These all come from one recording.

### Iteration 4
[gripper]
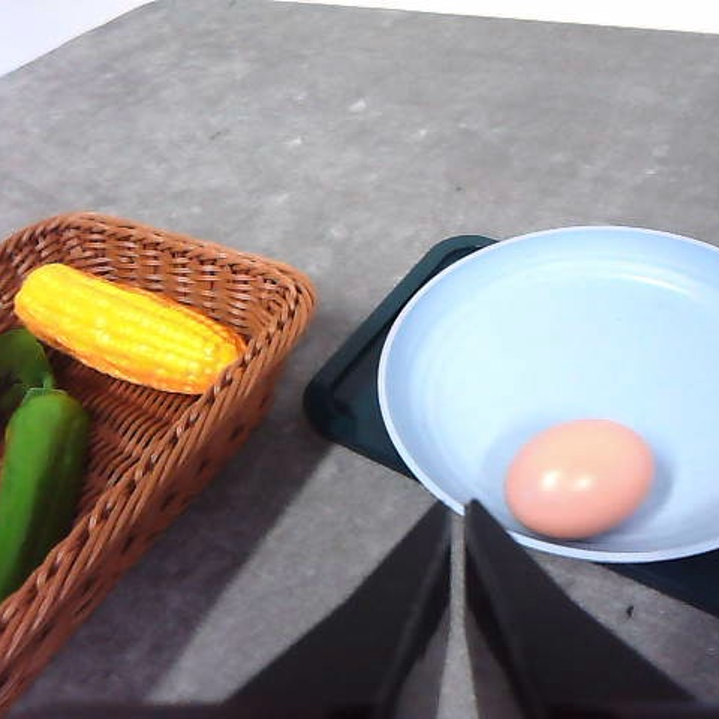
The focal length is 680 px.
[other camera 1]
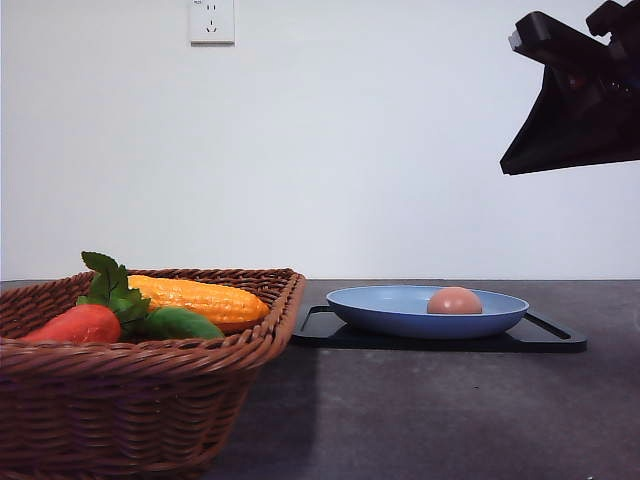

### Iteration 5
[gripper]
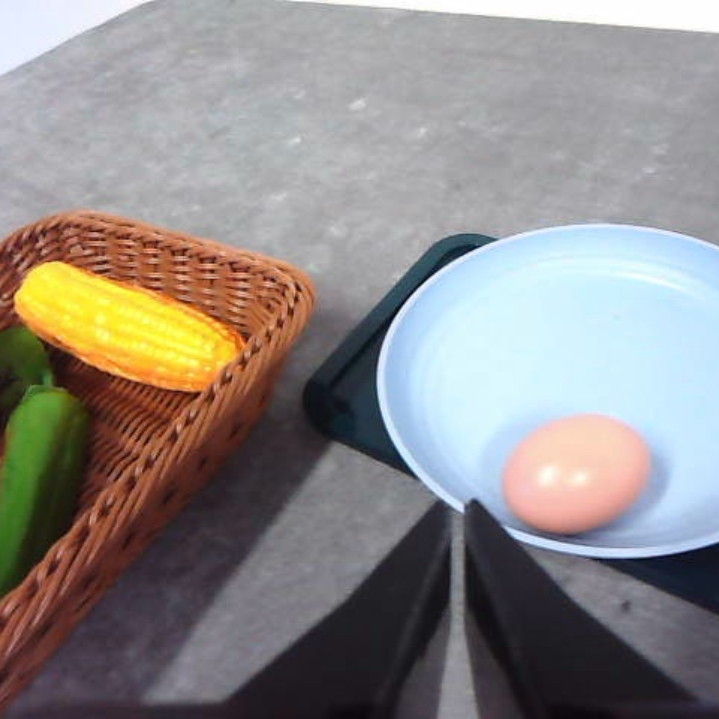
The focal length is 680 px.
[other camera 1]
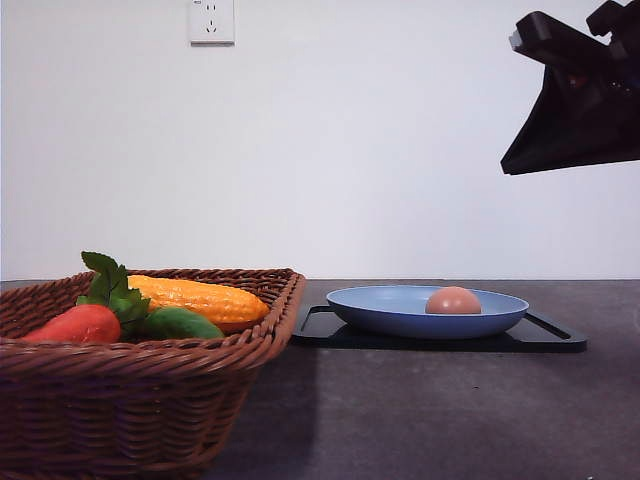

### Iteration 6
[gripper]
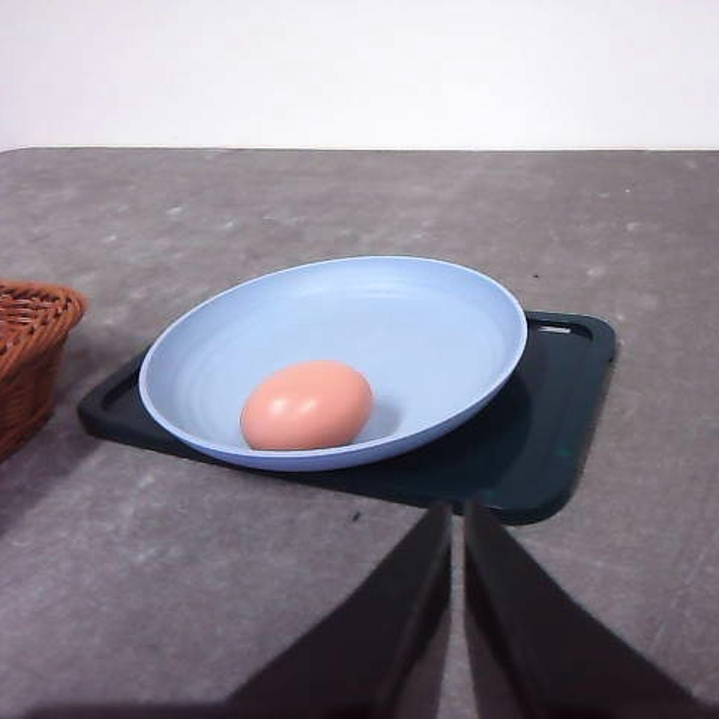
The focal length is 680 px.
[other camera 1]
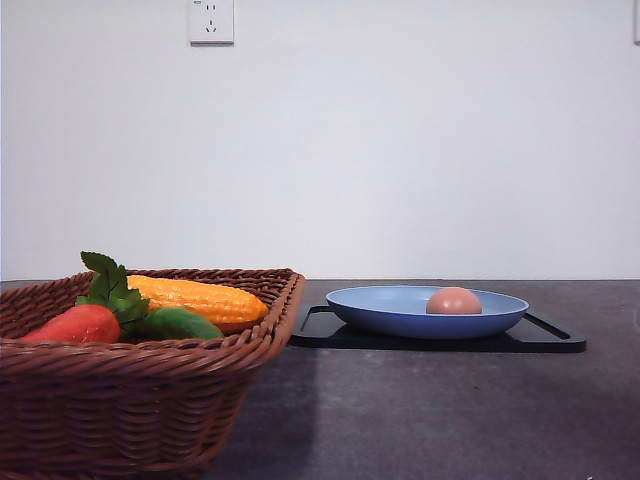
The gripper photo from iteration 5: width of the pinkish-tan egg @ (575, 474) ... 5.8 cm.
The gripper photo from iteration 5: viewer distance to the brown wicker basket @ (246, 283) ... 33.4 cm.
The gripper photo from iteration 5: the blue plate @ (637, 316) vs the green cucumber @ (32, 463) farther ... The blue plate.
